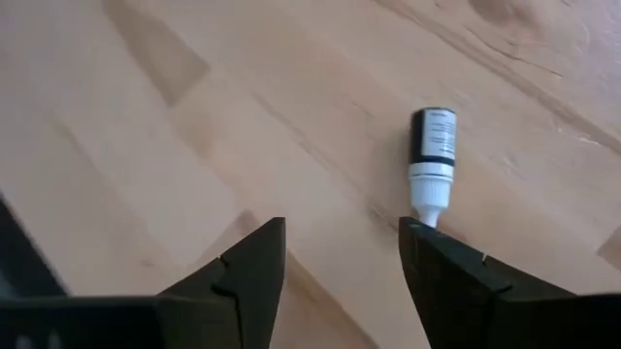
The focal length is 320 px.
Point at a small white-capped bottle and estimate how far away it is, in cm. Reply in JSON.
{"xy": [434, 120], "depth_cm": 13.3}
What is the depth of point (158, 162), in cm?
16.9
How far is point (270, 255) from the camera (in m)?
0.082
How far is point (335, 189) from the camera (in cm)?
15.2
